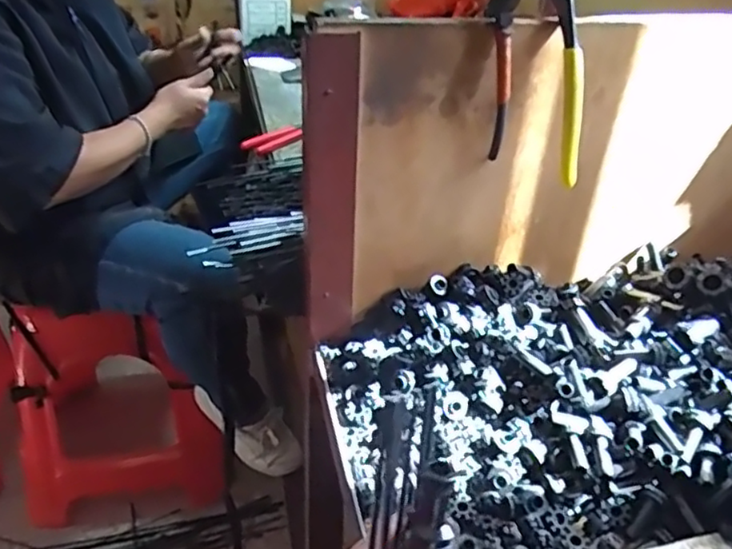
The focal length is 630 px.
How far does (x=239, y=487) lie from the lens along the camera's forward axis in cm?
144.5

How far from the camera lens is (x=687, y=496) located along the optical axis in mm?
435

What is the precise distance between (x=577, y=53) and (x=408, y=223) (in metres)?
0.187

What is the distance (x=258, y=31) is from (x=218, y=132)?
29.9 centimetres

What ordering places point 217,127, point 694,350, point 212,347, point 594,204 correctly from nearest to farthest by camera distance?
point 694,350
point 594,204
point 212,347
point 217,127

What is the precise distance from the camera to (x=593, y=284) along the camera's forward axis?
23.38 inches

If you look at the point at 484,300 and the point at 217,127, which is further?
the point at 217,127

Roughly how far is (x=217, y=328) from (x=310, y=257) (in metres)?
0.443

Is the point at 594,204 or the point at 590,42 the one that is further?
the point at 594,204

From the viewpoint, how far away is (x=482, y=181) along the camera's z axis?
0.523 meters

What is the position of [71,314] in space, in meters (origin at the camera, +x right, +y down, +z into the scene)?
(-0.485, 0.065, 1.052)

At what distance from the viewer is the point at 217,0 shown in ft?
6.748

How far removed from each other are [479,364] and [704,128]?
0.303 metres

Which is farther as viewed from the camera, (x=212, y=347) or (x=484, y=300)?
(x=212, y=347)

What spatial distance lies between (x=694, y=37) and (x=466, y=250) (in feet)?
0.849

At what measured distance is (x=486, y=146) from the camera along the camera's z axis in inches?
19.69

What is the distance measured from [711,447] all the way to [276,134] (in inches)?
28.58

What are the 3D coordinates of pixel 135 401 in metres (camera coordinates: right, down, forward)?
(-0.548, 0.301, 1.528)

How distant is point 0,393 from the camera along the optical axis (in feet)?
4.670

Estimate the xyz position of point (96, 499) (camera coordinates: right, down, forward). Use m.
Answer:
(-0.555, 0.463, 1.338)

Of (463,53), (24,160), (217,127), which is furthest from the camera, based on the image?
(217,127)

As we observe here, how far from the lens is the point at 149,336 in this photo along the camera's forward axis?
112.8 centimetres

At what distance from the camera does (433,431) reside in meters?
0.472
